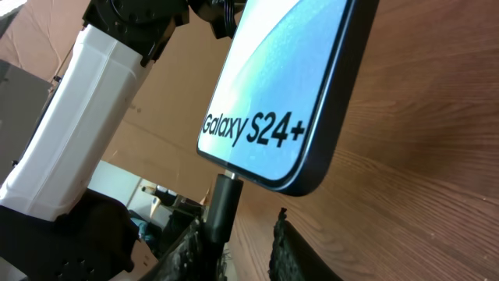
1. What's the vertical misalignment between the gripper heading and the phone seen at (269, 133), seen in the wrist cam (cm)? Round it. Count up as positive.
4
